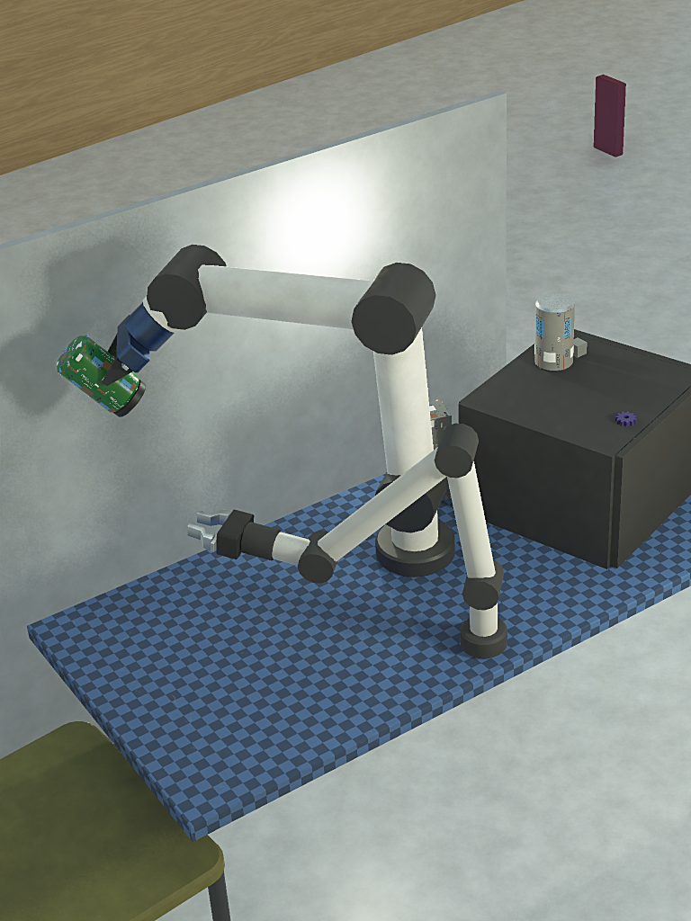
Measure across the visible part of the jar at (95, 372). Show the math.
Actual size ≈ 15.1 cm
Opposite edges: (65, 348), (136, 404)
Size in pixels = √((136 - 65)² + (404 - 348)²) = 90 px
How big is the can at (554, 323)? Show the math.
Actual size ≈ 13.3 cm
Opposite edges: (554, 371), (555, 293)
Size in pixels = √((555 - 554)² + (371 - 293)²) = 78 px
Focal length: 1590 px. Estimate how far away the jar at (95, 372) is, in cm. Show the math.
Distance from the camera = focal length · actual size / size in pixels = 1590 · 15.1 / 90 = 266.8 cm
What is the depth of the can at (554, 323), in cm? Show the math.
Distance from the camera = focal length · actual size / size in pixels = 1590 · 13.3 / 78 = 271.1 cm
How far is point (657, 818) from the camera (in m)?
3.04
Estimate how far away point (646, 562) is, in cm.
265.5
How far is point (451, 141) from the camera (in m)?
3.10
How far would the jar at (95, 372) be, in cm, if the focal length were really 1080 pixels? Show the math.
Distance from the camera = focal length · actual size / size in pixels = 1080 · 15.1 / 90 = 181.2 cm
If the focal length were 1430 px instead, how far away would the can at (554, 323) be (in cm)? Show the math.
Distance from the camera = focal length · actual size / size in pixels = 1430 · 13.3 / 78 = 243.8 cm
